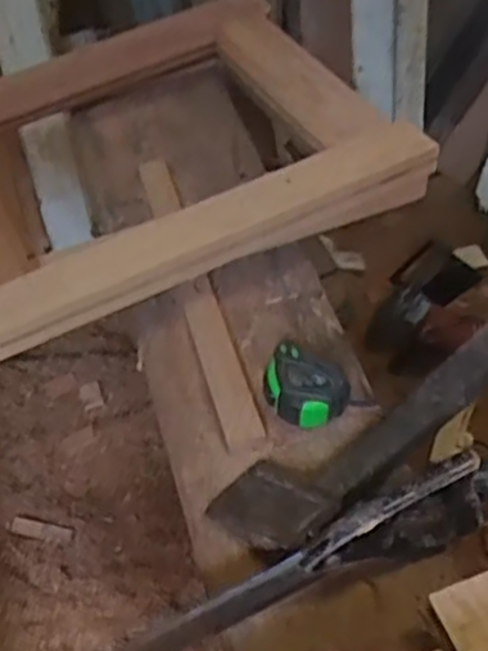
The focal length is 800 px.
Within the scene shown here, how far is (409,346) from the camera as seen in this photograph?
1.617 meters

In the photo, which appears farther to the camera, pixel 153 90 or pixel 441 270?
pixel 441 270

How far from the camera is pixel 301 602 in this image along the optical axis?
624 millimetres

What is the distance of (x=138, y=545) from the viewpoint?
1235mm

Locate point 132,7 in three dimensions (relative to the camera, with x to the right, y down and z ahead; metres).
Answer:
(-0.221, -0.619, 1.633)

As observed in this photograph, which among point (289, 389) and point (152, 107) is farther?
point (152, 107)

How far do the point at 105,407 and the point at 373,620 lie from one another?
0.825 metres

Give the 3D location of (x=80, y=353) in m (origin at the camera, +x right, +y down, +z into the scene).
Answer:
(-0.305, 0.053, 1.473)

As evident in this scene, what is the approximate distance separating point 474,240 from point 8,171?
3.358 feet

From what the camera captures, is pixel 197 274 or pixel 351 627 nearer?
pixel 351 627

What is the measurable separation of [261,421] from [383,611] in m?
0.195

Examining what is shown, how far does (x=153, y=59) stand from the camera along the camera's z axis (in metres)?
1.005

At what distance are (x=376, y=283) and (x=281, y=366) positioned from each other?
1.103 meters

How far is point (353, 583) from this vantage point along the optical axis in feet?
2.082

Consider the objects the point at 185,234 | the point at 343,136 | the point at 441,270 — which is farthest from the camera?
the point at 441,270

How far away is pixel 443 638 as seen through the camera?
55.2 centimetres

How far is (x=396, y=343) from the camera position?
159.5cm

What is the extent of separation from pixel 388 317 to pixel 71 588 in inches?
31.16

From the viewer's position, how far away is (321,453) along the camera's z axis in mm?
717

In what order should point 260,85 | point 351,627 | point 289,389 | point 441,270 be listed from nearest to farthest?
point 351,627 < point 289,389 < point 260,85 < point 441,270

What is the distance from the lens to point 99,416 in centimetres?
136.2

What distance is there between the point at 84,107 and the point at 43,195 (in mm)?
570

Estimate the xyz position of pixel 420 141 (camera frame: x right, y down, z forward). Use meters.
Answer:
(0.176, -0.182, 0.845)
